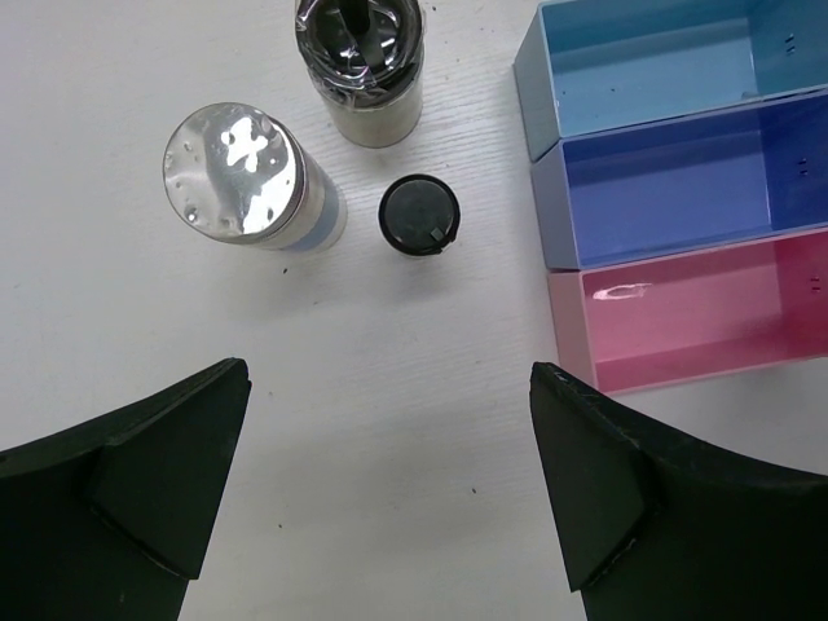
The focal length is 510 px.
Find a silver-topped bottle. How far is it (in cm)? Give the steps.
Position in the image: (242, 181)
Opposite edges: (206, 235), (298, 142)
Apparent size = √((298 - 206)² + (235 - 142)²) = 131 px
Actual size ≈ 5.5 cm
Distance from the camera = focal length × actual size / apparent size = 510 × 5.5 / 131 = 21.4 cm
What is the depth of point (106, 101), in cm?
35.4
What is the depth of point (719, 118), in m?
0.289
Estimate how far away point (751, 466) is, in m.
0.075
